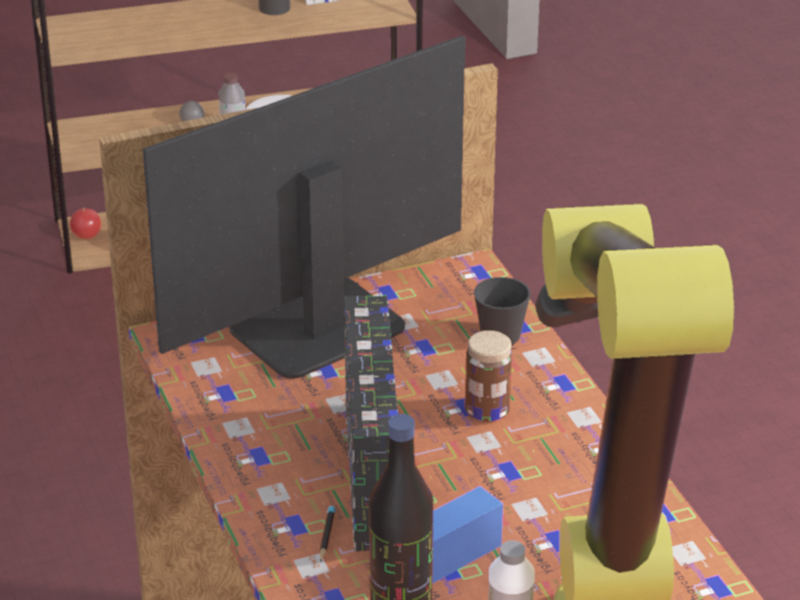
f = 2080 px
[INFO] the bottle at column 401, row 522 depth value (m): 2.41
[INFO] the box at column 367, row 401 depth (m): 2.59
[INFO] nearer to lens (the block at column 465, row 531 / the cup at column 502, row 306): block
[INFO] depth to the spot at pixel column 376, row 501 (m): 2.42
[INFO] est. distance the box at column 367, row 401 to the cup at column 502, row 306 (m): 0.50
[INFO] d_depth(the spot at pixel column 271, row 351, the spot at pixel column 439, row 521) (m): 0.40
